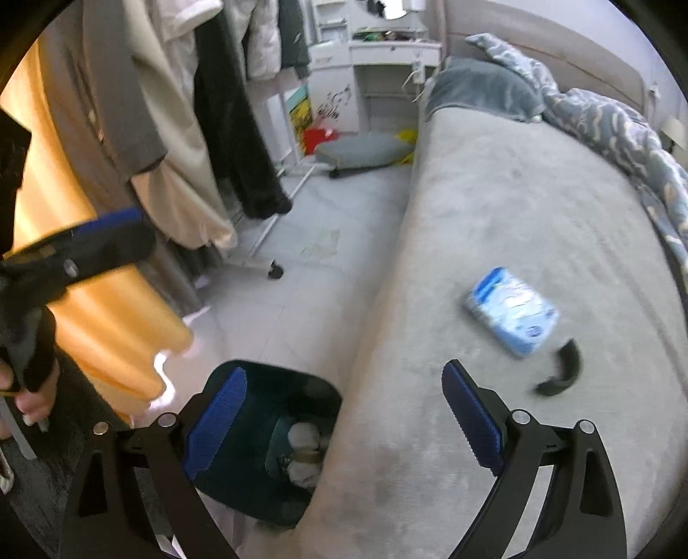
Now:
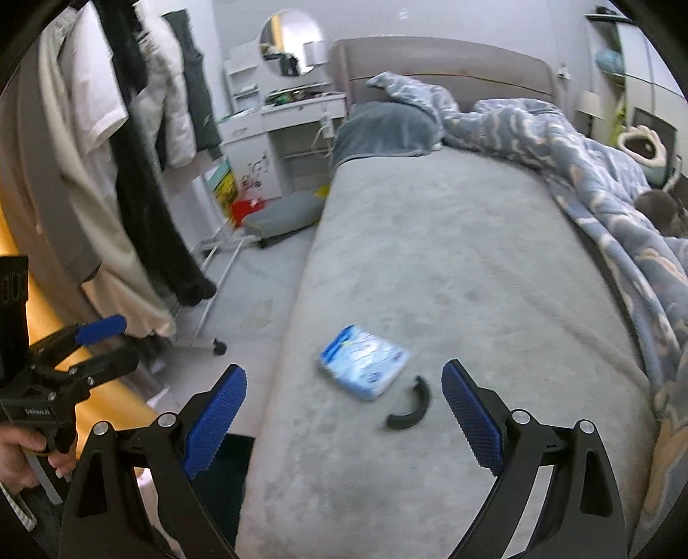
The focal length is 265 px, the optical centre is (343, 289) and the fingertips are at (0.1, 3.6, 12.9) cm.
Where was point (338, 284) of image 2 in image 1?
[469, 221]
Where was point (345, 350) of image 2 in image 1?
[498, 293]
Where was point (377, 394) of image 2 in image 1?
[533, 352]
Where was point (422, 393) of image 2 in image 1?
[570, 359]
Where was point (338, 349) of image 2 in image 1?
[490, 290]
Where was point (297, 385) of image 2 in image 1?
[432, 325]
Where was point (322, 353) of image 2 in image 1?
[473, 291]
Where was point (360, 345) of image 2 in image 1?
[514, 292]
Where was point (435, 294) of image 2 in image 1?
[566, 259]
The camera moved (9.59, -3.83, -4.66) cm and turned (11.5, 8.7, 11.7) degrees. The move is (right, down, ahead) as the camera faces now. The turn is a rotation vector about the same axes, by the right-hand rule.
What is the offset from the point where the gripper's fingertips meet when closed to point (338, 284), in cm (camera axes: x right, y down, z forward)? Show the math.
In image 1: (469, 221)
Lens distortion: too large to triangulate
Depth by eye ≈ 35.1 cm
Right of the camera = (x - centre x) × depth / focal length = (338 - 343) × 35.1 / 265 = -0.7 cm
Down from the camera = (y - centre y) × depth / focal length = (284 - 289) × 35.1 / 265 = -0.7 cm
From the fingertips = (right, down, depth) - fingertips = (-0.7, -0.7, 35.1) - (0.1, 3.6, 12.9) = (-0.8, -4.3, 22.2) cm
Between the fingers? no
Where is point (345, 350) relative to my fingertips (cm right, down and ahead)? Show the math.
In image 1: (498, 293)
Lens distortion: too large to triangulate
Depth by eye ≈ 24.9 cm
Right of the camera = (x - centre x) × depth / focal length = (345 - 343) × 24.9 / 265 = 0.2 cm
Down from the camera = (y - centre y) × depth / focal length = (350 - 289) × 24.9 / 265 = 5.7 cm
From the fingertips = (right, down, depth) - fingertips = (0.2, 5.7, 24.9) - (0.1, 3.6, 12.9) = (0.1, 2.1, 12.0) cm
Between the fingers? no
